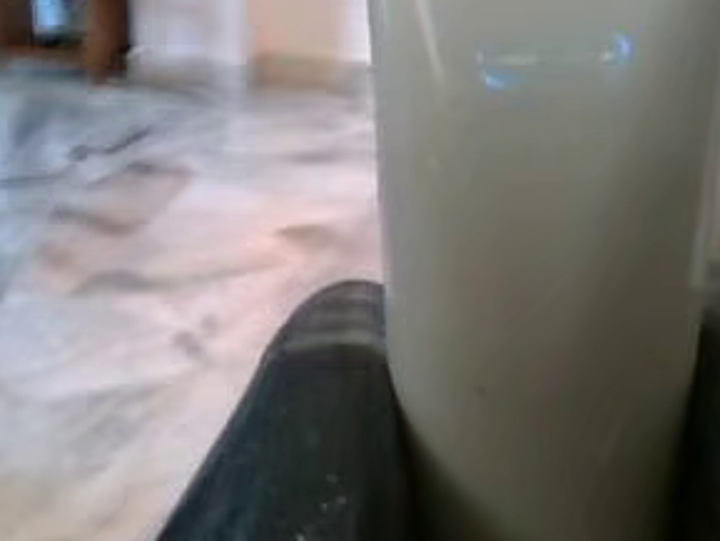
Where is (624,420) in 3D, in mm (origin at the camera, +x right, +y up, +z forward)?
(17, -10, 64)

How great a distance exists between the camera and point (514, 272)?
61 millimetres

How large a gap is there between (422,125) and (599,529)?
1.15 inches

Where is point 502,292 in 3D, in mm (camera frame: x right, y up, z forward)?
(9, -1, 61)

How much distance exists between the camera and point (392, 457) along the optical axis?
65mm

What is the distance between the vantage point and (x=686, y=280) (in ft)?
0.21

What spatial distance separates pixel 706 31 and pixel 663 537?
0.04 metres

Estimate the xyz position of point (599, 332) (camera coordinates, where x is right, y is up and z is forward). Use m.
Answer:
(0.015, -0.004, 0.061)

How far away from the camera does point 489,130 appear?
60 millimetres

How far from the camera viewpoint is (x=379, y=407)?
2.65 inches

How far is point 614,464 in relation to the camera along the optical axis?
6.5 centimetres

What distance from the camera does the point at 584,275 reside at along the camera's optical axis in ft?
0.20

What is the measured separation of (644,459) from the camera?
0.07 metres

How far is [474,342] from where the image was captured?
63 mm
